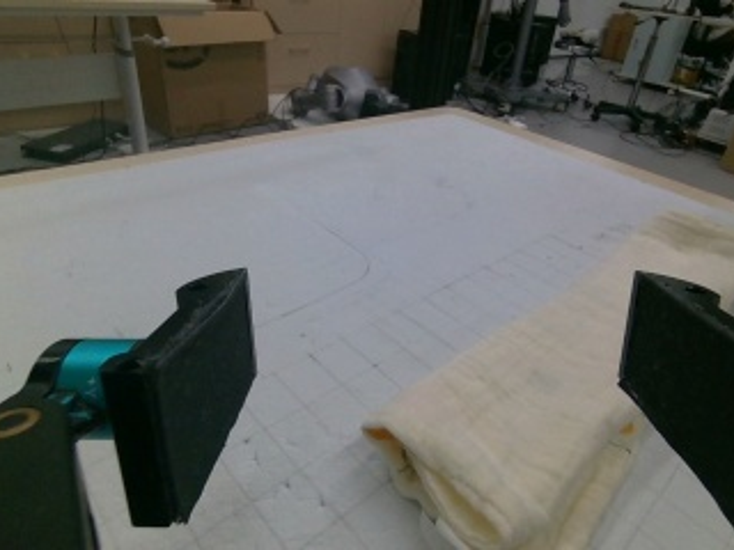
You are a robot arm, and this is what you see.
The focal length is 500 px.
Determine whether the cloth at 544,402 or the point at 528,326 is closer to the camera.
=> the cloth at 544,402
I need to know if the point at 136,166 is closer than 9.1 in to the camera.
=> no
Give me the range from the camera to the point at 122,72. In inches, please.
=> about 68.5 in
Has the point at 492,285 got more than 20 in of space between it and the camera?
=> no
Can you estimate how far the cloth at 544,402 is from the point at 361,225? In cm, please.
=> about 19.1 cm
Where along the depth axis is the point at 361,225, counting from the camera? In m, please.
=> about 0.352 m
